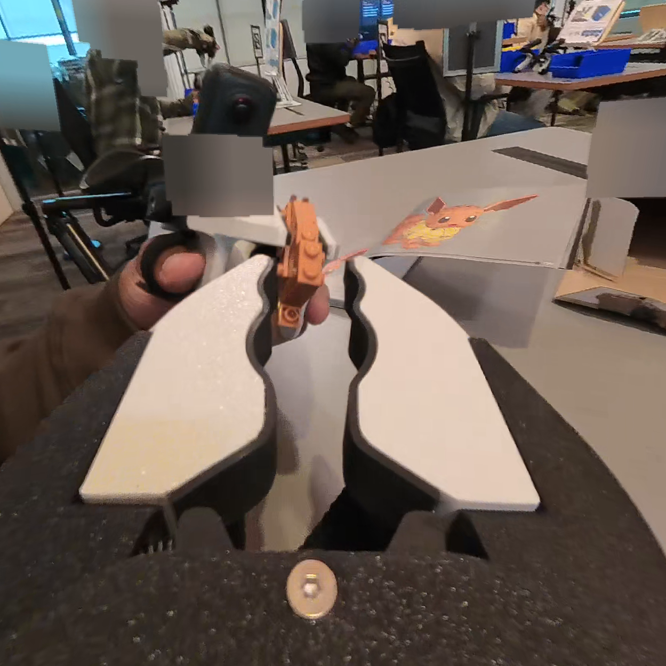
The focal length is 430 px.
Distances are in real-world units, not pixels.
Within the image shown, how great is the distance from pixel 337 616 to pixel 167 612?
0.062 feet

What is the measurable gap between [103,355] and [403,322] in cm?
23.5

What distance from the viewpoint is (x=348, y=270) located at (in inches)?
4.74

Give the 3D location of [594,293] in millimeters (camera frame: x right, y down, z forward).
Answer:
(185, -32, 312)

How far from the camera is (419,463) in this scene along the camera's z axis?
0.235ft

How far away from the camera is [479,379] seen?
8.7 cm

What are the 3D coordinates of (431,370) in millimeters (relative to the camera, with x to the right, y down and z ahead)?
(19, 6, 88)

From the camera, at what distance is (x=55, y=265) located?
5.744 feet

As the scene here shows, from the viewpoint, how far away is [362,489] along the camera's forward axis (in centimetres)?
7.8

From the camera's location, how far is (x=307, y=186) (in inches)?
25.18

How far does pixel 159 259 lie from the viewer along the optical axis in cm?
18.6

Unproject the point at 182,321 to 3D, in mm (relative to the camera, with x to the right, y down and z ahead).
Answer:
(-34, -4, 96)

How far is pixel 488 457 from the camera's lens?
0.242ft

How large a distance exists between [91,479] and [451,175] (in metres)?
0.65

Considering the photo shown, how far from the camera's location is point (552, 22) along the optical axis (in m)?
2.81
